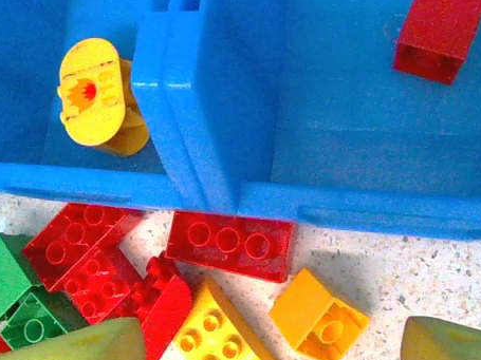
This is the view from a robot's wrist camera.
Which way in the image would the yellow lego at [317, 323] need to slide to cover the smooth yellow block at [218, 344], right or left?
left
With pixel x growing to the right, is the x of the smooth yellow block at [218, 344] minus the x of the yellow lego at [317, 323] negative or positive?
negative
